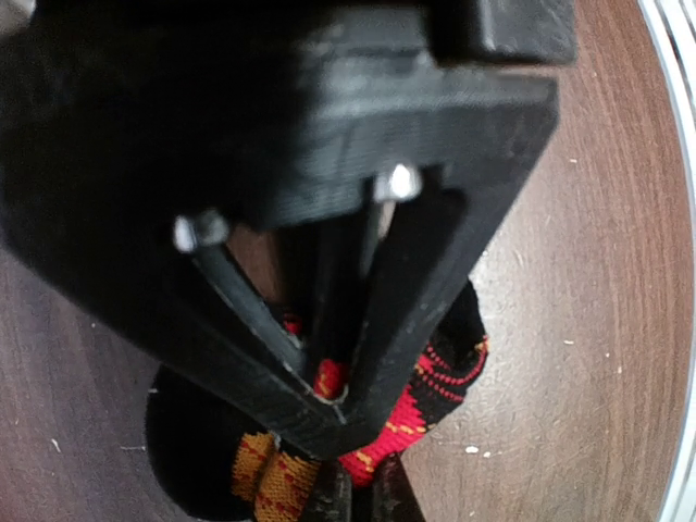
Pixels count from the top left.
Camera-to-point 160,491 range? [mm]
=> 106
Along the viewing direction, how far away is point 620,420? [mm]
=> 121
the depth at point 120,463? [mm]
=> 104
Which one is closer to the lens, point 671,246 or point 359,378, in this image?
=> point 359,378
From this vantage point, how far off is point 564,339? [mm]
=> 115
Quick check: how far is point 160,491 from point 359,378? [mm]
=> 102
